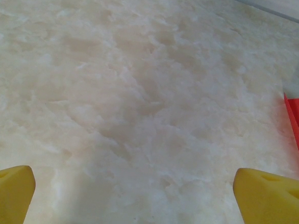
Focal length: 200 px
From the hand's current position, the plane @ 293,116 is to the right.
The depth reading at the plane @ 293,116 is 33 centimetres.
